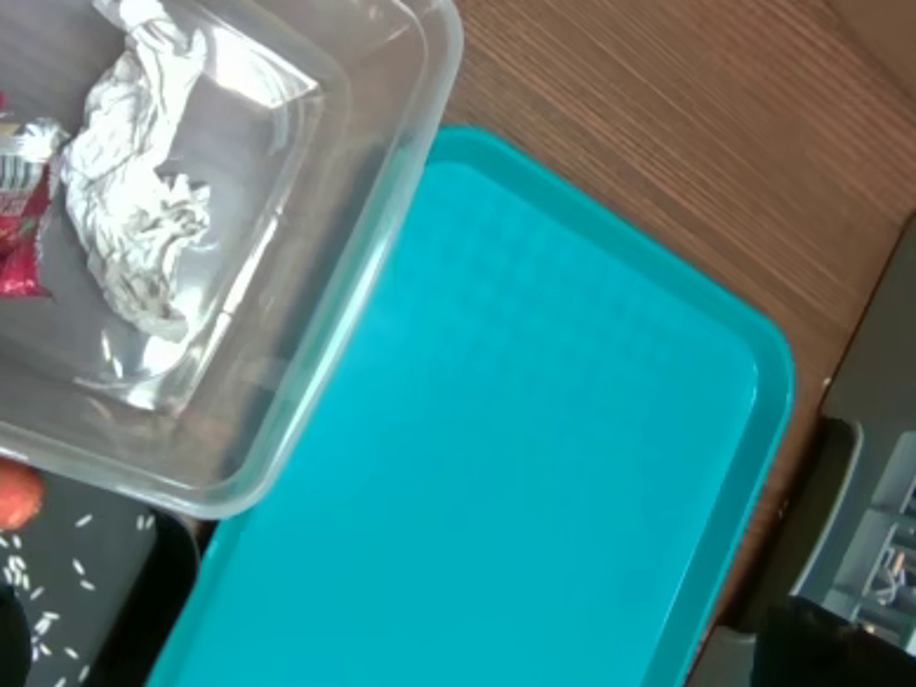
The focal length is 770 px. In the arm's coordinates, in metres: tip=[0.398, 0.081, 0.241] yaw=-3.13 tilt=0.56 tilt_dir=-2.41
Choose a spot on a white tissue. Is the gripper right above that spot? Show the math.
White tissue: at (137, 210)
Going straight down, the gripper lands at: (135, 381)
Offset right in the picture ≈ -0.001 m
Offset up in the picture ≈ 0.068 m
Picture right, in the arm's axes = (cos(yaw), sin(yaw)) = (cos(-3.13), sin(-3.13)) = (-1.000, -0.012)
Picture up, in the arm's axes = (-sin(yaw), cos(yaw)) = (0.012, -1.000)
Move = offset right × picture right + offset up × picture up = -0.001 × (-1.000, -0.012) + 0.068 × (0.012, -1.000) = (0.002, -0.068) m
Target = tip + move = (0.398, 0.081) + (0.002, -0.068) = (0.400, 0.013) m
Length of the move = √(0.002² + (-0.068)²) = 0.068 m
Lined up (within 0.02 m)? 0.068 ≥ 0.02, so no
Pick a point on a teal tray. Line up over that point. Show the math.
Teal tray: at (446, 619)
Going straight down, the gripper lands at: (135, 381)
Offset right in the picture ≈ 0.151 m
Offset up in the picture ≈ -0.130 m
Picture right, in the arm's axes = (cos(yaw), sin(yaw)) = (cos(-3.13), sin(-3.13)) = (-1.000, -0.012)
Picture up, in the arm's axes = (-sin(yaw), cos(yaw)) = (0.012, -1.000)
Move = offset right × picture right + offset up × picture up = 0.151 × (-1.000, -0.012) + (-0.130) × (0.012, -1.000) = (-0.153, 0.128) m
Target = tip + move = (0.398, 0.081) + (-0.153, 0.128) = (0.245, 0.209) m
Length of the move = √((-0.153)² + 0.128²) = 0.199 m
Already lined up (within 0.02 m)? 0.199 ≥ 0.02, so no
